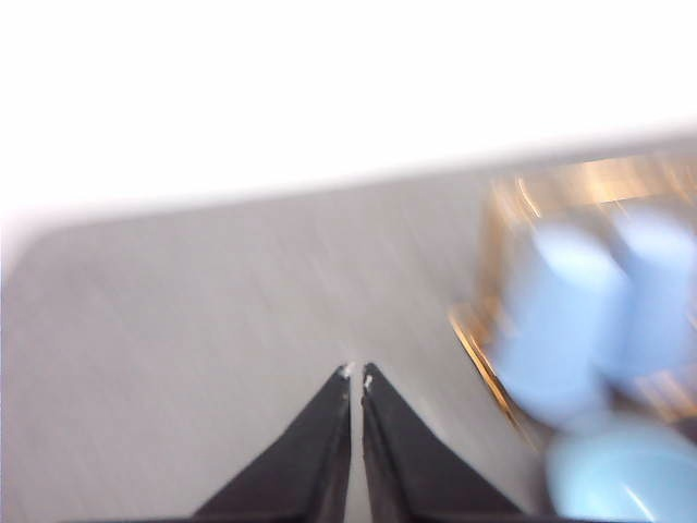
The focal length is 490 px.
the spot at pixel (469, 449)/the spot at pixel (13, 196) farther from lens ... the spot at pixel (13, 196)
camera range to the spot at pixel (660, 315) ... 0.371 m
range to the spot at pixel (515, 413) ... 0.431 m
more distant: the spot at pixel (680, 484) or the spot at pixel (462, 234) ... the spot at pixel (462, 234)
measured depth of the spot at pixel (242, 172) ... 0.789 m
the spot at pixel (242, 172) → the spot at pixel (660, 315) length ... 0.612 m
